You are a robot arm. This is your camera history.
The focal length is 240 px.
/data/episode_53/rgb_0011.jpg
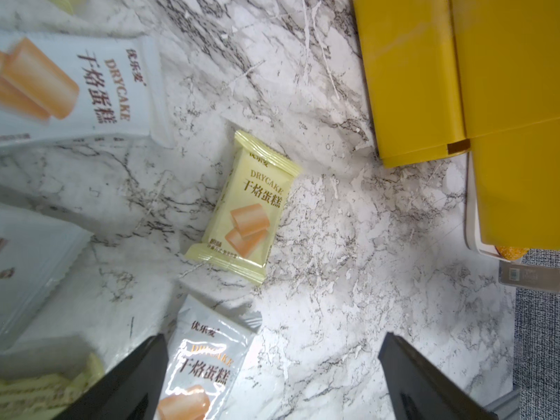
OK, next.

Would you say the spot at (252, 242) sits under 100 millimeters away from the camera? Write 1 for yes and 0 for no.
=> 0
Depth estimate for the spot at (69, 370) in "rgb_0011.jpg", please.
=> around 104 millimeters
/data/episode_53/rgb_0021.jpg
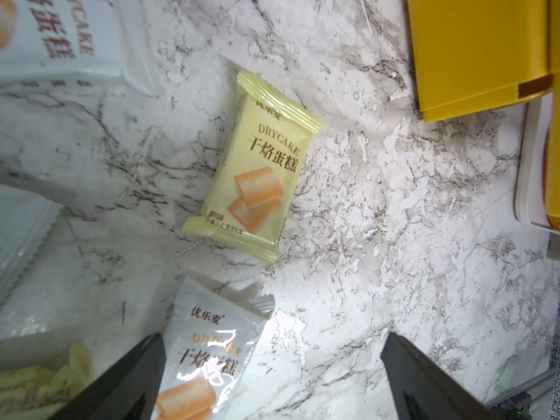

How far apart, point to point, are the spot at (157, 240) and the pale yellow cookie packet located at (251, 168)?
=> around 56 millimeters
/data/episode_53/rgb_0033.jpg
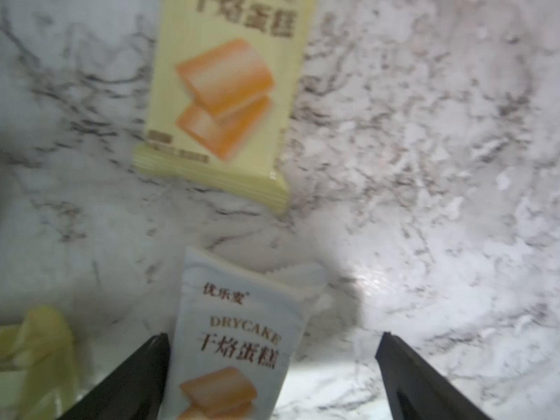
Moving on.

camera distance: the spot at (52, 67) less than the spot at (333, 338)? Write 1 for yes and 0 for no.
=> 1
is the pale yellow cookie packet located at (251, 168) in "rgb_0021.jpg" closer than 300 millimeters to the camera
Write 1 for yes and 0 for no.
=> 1
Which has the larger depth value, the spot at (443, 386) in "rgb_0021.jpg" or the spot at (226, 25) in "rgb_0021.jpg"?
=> the spot at (226, 25) in "rgb_0021.jpg"
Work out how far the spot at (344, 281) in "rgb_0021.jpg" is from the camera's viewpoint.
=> around 177 millimeters
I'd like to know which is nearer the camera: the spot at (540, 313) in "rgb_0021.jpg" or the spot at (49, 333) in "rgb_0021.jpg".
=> the spot at (49, 333) in "rgb_0021.jpg"
